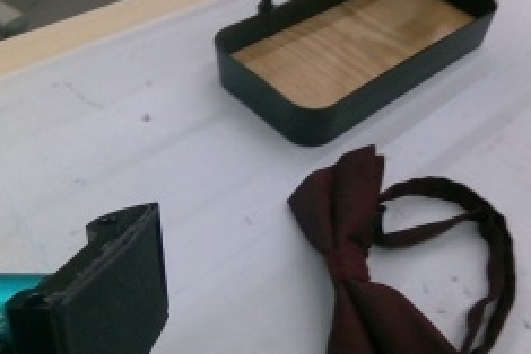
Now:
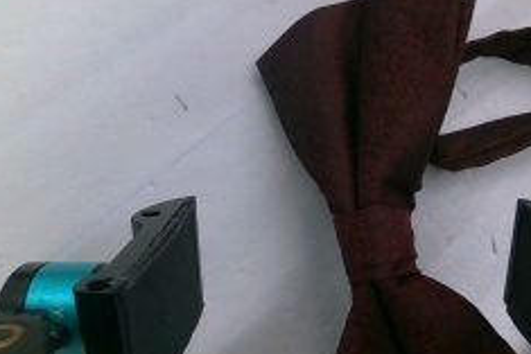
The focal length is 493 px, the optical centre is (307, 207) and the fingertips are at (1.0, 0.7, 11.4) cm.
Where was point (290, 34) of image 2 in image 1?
[302, 184]
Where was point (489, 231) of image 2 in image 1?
[421, 281]
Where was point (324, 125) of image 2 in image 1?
[318, 217]
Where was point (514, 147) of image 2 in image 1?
[430, 236]
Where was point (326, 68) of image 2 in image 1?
[319, 193]
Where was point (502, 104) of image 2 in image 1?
[424, 218]
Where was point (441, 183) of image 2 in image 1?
[391, 257]
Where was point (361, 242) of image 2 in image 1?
[338, 265]
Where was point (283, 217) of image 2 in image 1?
[302, 273]
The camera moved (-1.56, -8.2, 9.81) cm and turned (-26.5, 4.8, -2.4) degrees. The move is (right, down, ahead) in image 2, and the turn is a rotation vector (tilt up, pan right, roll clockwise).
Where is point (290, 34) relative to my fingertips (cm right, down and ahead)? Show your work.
Match in image 1: (302, 184)
Lens distortion: small
Without the rotation = (302, 184) rotated by (26.5, -4.8, 2.4) degrees = (263, -70)
Shift in y = -70 - 34 = -104 px
Pixels from centre = -70 - 207 = -277 px
Depth = (focal length * move down - pixels from centre * move ahead) / shift = (493 * (-8.2) - (-277) * 9.81) / (-104) = (-4042.6 - (-2717.37)) / (-104) = -1325.23 / (-104) = 12.7 cm
Right of the camera = (x - centre x) * depth / focal length = (290 - 307) * 12.7 / 493 = -0.4 cm
Down from the camera = (y - centre y) * depth / focal length = (34 - 207) * 12.7 / 493 = -4.5 cm
Offset = (right, down, depth) - fingertips = (-0.4, -4.5, 12.7) - (1.0, 0.7, 11.4) = (-1.4, -5.2, 1.3) cm
If I closed now, would that point be between the fingertips? no
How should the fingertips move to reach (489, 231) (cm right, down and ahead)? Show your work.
Match in image 1: (421, 281)
Lens distortion: small
Without the rotation = (421, 281) rotated by (26.5, -4.8, 2.4) degrees = (383, 52)
Shift in y = 52 - 231 = -179 px
Pixels from centre = 52 - 207 = -155 px
Depth = (focal length * move down - pixels from centre * move ahead) / shift = (493 * (-8.2) - (-155) * 9.81) / (-179) = (-4042.6 - (-1520.55)) / (-179) = -2522.05 / (-179) = 14.1 cm
Right of the camera = (x - centre x) * depth / focal length = (489 - 307) * 14.1 / 493 = 5.2 cm
Down from the camera = (y - centre y) * depth / focal length = (231 - 207) * 14.1 / 493 = 0.7 cm
Offset = (right, down, depth) - fingertips = (5.2, 0.7, 14.1) - (1.0, 0.7, 11.4) = (4.2, 0.0, 2.7) cm
If I closed now, would that point be between the fingertips? no
